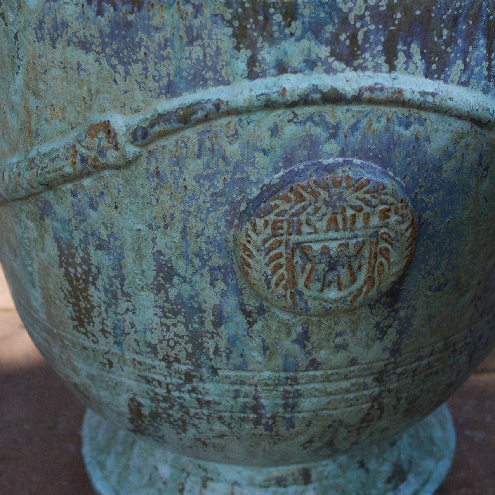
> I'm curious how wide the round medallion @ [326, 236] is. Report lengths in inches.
5.1 in
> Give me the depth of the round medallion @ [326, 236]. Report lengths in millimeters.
626 mm
